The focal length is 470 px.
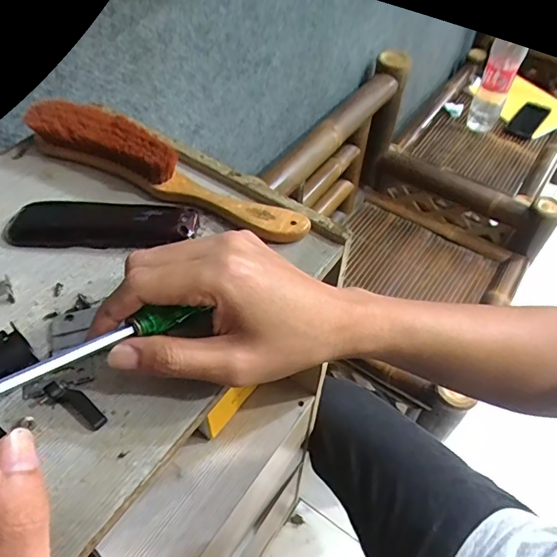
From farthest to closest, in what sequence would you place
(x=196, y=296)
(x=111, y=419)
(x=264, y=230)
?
(x=264, y=230) → (x=111, y=419) → (x=196, y=296)

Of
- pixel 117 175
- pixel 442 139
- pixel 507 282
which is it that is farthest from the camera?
pixel 442 139

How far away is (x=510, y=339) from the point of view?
13.23 inches

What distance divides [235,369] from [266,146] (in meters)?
0.658

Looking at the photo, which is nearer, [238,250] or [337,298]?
[238,250]

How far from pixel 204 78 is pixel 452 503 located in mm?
625

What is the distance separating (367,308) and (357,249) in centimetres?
86.4

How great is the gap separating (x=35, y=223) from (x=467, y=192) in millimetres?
1037

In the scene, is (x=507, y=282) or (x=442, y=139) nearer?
(x=507, y=282)

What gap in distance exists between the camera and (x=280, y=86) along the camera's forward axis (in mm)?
785

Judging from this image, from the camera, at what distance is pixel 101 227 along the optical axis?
36.0cm

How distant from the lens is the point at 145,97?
0.562m

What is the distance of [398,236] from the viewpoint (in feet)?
3.851

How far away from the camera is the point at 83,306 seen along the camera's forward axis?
32.1cm

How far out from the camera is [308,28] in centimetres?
76.8

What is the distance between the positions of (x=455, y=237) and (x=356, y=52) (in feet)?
1.706

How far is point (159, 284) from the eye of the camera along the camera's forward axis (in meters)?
0.244

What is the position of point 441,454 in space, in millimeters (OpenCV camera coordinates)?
(214, 231, 613)

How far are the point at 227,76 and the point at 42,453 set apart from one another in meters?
0.566

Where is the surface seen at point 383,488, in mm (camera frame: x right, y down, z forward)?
(134, 266, 591)

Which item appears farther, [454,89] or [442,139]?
[442,139]

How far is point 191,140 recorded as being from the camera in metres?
0.675

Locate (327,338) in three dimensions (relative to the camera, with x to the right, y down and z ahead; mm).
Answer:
(29, 35, 275)
